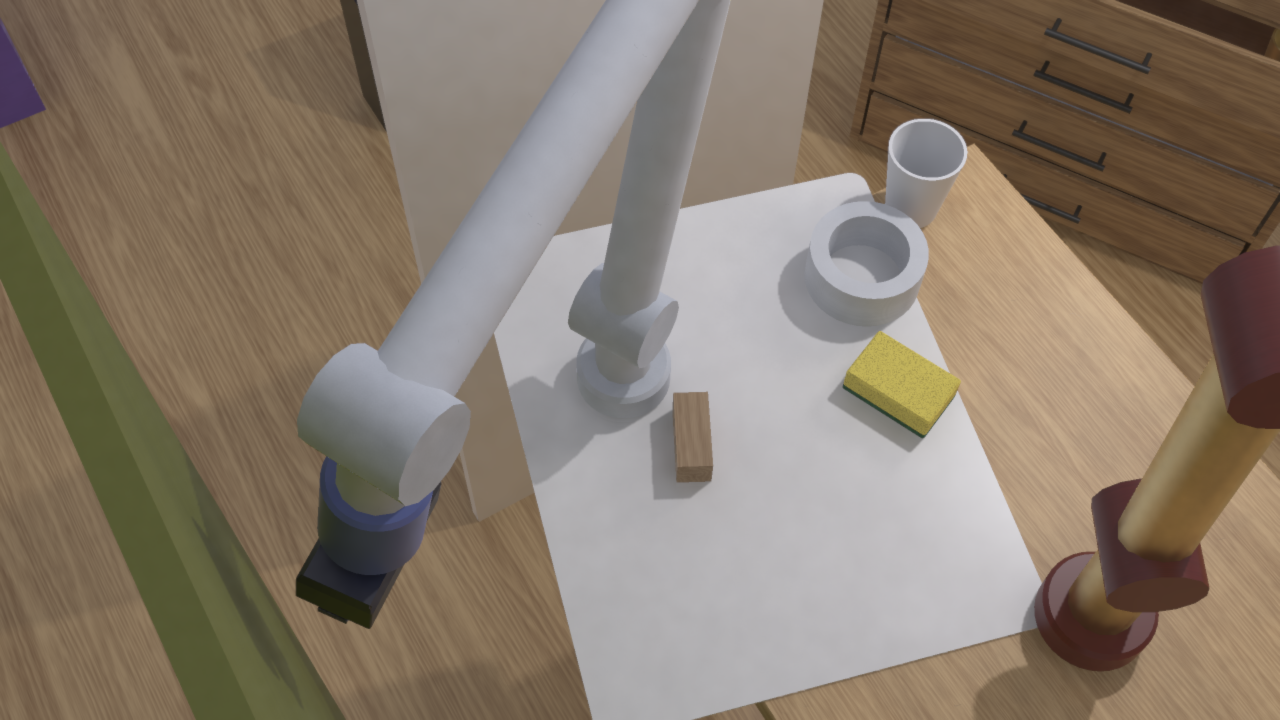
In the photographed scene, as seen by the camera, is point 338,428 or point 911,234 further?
point 911,234

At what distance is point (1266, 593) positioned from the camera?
3.942 ft

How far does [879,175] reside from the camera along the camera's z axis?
2.550 m

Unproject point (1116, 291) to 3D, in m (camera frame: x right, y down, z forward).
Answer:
(0.818, -0.118, 2.428)

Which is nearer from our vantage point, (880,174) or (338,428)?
(338,428)

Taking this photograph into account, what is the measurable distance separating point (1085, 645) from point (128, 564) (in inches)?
31.81

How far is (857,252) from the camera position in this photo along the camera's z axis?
1.373 metres

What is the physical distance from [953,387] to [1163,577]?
30.5cm

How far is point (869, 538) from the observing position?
122.2 centimetres

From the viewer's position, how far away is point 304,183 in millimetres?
2530

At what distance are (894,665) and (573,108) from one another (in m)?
0.572

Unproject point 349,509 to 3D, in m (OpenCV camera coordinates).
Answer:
(-0.171, 0.088, 0.834)

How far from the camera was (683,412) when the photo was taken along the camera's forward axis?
1.247 m

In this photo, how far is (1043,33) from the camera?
209.0 cm

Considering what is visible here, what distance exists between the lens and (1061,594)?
3.806 feet

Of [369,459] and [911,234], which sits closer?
[369,459]

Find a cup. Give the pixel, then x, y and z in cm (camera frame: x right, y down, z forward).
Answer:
[923,158], at (27.7, -19.7, 137.9)

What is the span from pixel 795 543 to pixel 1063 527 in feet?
0.772
